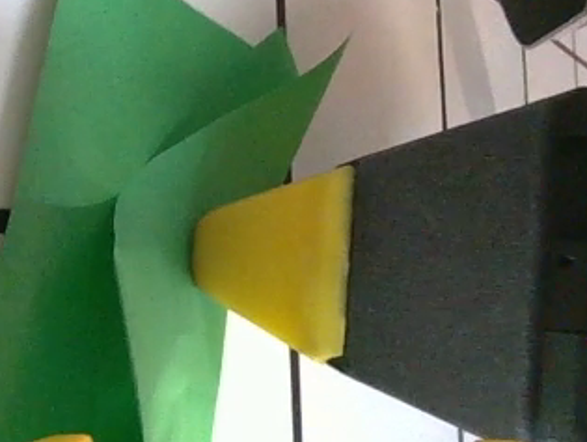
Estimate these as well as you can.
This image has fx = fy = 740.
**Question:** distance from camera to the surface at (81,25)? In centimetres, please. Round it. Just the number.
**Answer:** 13

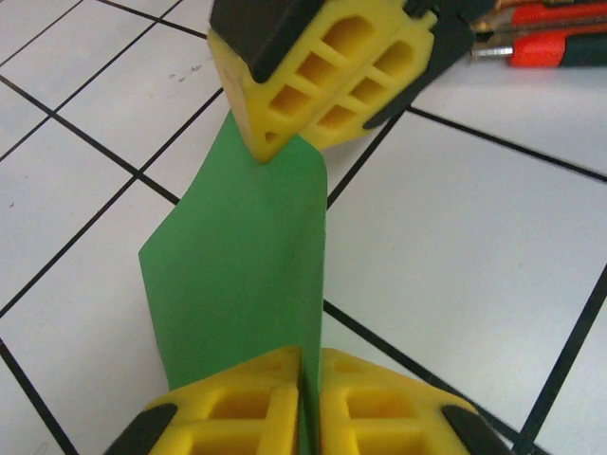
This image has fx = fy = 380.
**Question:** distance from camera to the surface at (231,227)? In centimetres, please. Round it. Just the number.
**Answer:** 15

